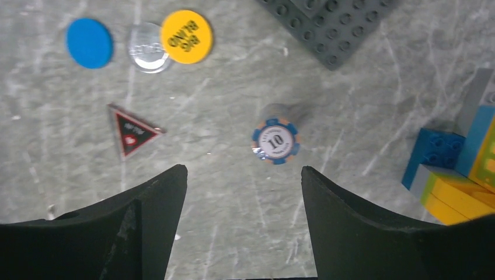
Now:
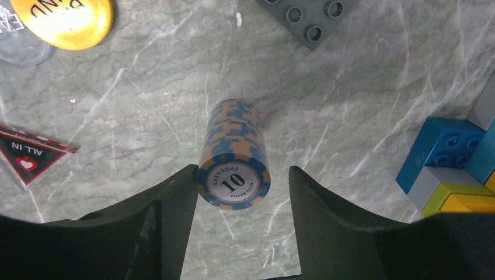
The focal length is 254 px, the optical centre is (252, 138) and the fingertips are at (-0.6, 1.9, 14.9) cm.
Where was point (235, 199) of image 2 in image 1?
[276, 155]
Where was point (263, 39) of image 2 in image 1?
[300, 65]
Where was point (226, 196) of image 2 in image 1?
[270, 152]
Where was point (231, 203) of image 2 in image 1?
[273, 158]
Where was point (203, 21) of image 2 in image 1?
[263, 51]
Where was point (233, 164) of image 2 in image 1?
[277, 127]
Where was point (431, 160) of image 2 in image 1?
[424, 158]
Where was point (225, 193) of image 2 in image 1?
[269, 150]
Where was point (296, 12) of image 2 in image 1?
[322, 46]
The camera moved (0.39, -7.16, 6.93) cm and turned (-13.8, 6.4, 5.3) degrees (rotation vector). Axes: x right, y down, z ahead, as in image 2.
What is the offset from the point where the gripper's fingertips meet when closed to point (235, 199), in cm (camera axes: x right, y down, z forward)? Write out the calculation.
In image 1: (276, 155)
Lens distortion: small
With the camera's turn undone = (276, 155) rotated by (13.8, -6.4, -5.3) degrees = (246, 92)
Disparity in y = 92 − 199 = -107 px
Pixels from centre = 92 − 138 = -46 px
Depth = (focal length × move down − pixels from centre × move ahead) ÷ disparity = (254 × (-7.16) − (-46) × 6.93) ÷ (-107) = (-1818.64 − (-318.78)) ÷ (-107) = -1499.86 ÷ (-107) = 14.0 cm
Right of the camera = (x − centre x) × depth ÷ focal length = (235 − 252) × 14.0 ÷ 254 = -0.9 cm
Down from the camera = (y − centre y) × depth ÷ focal length = (199 − 138) × 14.0 ÷ 254 = 3.4 cm
From the fingertips = (right, down, depth) − fingertips = (-0.9, 3.4, 14.0) − (-0.6, 1.9, 14.9) = (-0.3, 1.5, -0.9) cm
Between the fingers? yes
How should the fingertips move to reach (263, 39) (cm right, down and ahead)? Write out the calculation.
In image 1: (300, 65)
Lens distortion: small
With the camera's turn undone = (300, 65) rotated by (13.8, -6.4, -5.3) degrees = (264, -9)
Disparity in y = -9 − 39 = -48 px
Pixels from centre = -9 − 138 = -147 px
Depth = (focal length × move down − pixels from centre × move ahead) ÷ disparity = (254 × (-7.16) − (-147) × 6.93) ÷ (-48) = (-1818.64 − (-1018.71)) ÷ (-48) = -799.93 ÷ (-48) = 16.7 cm
Right of the camera = (x − centre x) × depth ÷ focal length = (263 − 252) × 16.7 ÷ 254 = 0.7 cm
Down from the camera = (y − centre y) × depth ÷ focal length = (39 − 138) × 16.7 ÷ 254 = -6.5 cm
From the fingertips = (right, down, depth) − fingertips = (0.7, -6.5, 16.7) − (-0.6, 1.9, 14.9) = (1.3, -8.4, 1.8) cm
Between the fingers? no
